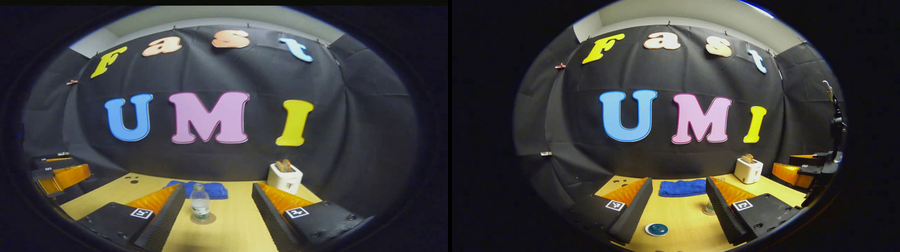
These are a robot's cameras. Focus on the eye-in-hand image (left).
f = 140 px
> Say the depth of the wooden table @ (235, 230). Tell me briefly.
Maybe 33.0 centimeters.
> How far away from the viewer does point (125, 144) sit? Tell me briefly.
62.6 centimeters, roughly.
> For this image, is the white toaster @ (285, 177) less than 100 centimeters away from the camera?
Yes.
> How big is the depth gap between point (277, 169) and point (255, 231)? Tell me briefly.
Around 30.0 centimeters, I think.
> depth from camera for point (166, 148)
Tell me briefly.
Roughly 64.7 centimeters from the viewpoint.
